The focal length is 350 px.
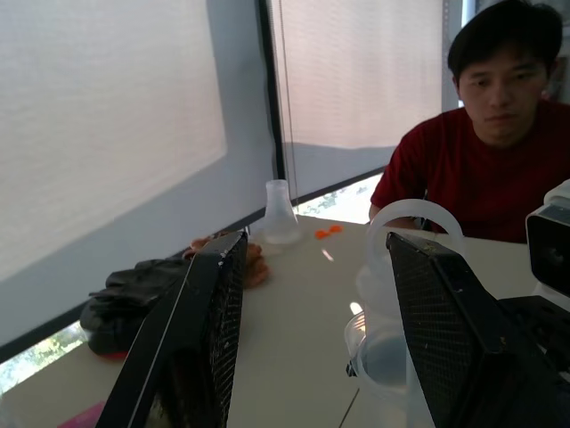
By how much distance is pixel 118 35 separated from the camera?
718 millimetres

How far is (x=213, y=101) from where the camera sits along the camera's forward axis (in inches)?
36.97

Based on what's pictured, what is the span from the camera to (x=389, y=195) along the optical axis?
3.406ft

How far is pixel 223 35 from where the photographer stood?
0.926 metres

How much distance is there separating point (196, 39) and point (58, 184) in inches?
18.76

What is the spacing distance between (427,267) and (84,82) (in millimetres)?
781

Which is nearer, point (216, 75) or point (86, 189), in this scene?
point (86, 189)

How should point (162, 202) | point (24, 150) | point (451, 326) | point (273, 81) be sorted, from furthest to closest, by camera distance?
point (273, 81) → point (162, 202) → point (24, 150) → point (451, 326)

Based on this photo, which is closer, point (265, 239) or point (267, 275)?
point (267, 275)

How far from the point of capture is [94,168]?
716 mm

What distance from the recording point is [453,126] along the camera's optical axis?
0.894 meters

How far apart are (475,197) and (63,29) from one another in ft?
3.182

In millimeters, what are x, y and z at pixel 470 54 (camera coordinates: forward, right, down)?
(743, 397, -344)

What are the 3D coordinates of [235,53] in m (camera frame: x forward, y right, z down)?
(0.968, -0.135, -0.450)

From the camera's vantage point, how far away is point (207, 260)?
0.077m

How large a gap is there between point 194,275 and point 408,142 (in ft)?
3.277

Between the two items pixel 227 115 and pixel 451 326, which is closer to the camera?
pixel 451 326

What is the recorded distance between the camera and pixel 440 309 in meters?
0.073

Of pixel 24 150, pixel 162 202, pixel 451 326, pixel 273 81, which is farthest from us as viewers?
pixel 273 81

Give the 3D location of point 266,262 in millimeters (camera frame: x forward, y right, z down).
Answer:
(690, -35, 91)

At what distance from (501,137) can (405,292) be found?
2.923 feet

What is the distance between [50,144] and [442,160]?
88.4 cm

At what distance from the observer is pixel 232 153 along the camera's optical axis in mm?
1027
